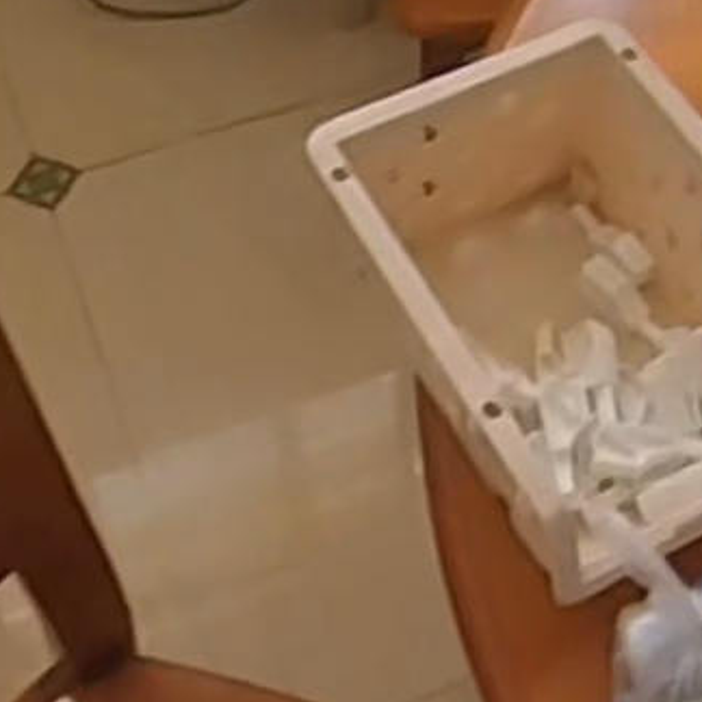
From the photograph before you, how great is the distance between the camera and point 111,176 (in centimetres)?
193.9

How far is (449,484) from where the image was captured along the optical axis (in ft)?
2.694

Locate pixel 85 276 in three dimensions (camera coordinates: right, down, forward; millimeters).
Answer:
(-327, -94, 1863)

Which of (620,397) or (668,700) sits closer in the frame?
(668,700)

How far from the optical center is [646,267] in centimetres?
86.5

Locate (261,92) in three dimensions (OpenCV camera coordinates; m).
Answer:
(-0.121, -0.350, 2.005)

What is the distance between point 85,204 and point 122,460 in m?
0.346

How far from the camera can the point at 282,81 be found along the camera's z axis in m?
2.002

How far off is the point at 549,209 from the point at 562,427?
171 mm

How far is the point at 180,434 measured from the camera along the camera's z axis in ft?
5.964

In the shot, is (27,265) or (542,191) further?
(27,265)

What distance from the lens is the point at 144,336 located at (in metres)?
1.844

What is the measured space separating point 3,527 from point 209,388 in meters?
0.871

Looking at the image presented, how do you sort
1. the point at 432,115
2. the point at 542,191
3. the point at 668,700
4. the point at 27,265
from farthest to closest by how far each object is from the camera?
1. the point at 27,265
2. the point at 542,191
3. the point at 432,115
4. the point at 668,700

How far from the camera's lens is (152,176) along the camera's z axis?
1941mm

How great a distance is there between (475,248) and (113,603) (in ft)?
1.229

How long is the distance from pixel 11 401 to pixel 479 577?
309 millimetres

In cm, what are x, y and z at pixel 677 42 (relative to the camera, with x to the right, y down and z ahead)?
(21.7, -20.5, 97.3)

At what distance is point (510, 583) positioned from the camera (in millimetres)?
787

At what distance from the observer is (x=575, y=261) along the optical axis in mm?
883

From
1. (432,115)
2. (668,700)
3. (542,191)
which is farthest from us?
(542,191)

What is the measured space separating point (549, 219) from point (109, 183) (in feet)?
3.658
